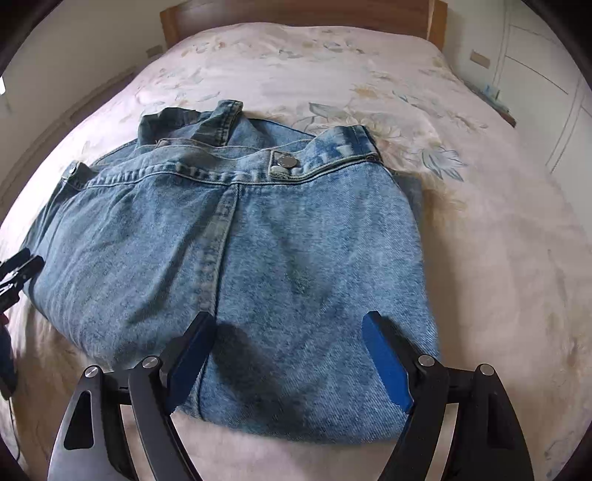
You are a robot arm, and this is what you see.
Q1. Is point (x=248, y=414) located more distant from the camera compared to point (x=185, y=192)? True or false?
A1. false

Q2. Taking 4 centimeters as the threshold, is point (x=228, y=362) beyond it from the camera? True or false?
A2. true

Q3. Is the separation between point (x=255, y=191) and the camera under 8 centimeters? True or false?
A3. false

